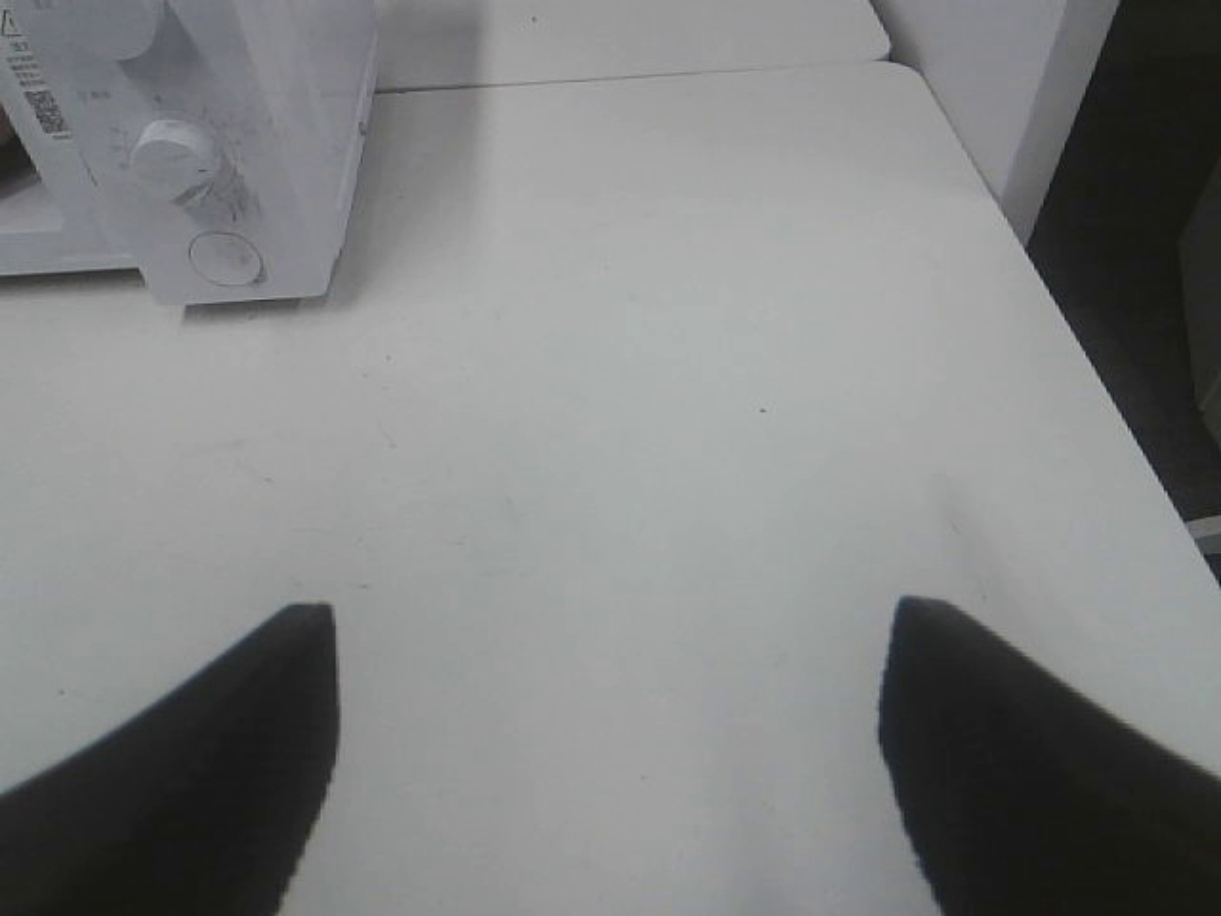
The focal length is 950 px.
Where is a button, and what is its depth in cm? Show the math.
Position in the image: (226, 258)
Edge pixels: (189, 258), (260, 258)
Span in the image = 260 - 189 = 71 px
Actual span ≈ 3.5 cm
Depth = focal length · actual span / span in the image = 950 · 3.5 / 71 = 46.8 cm
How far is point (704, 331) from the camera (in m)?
0.518
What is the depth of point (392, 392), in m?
0.494
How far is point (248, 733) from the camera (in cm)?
9.2
